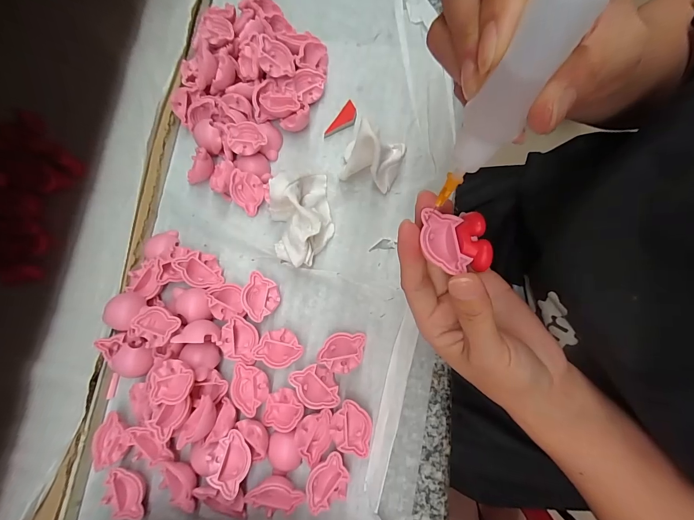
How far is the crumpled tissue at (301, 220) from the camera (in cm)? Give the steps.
Edge pixels: (286, 174), (299, 267)
Real size: about 7.3 cm
Size in the image = sqrt((299 - 286)^2 + (267 - 174)^2) = 94 px
Focal length: about 330 px
Distance from the camera = focal length * real size / size in the image = 330 * 7.3 / 94 = 25.6 cm
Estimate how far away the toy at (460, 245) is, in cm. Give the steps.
Edge pixels: (420, 246), (492, 246)
Real size: about 3.7 cm
Size in the image = 492 - 420 = 72 px
Distance from the camera = focal length * real size / size in the image = 330 * 3.7 / 72 = 17.0 cm
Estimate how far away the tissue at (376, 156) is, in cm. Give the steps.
Edge pixels: (364, 117), (341, 180)
Real size: about 5.2 cm
Size in the image = sqrt((364 - 341)^2 + (180 - 117)^2) = 67 px
Distance from the camera = focal length * real size / size in the image = 330 * 5.2 / 67 = 25.6 cm
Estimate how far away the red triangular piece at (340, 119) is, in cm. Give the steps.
Edge pixels: (351, 100), (323, 137)
Real size: about 4.1 cm
Size in the image = sqrt((351 - 323)^2 + (137 - 100)^2) = 46 px
Distance from the camera = focal length * real size / size in the image = 330 * 4.1 / 46 = 29.4 cm
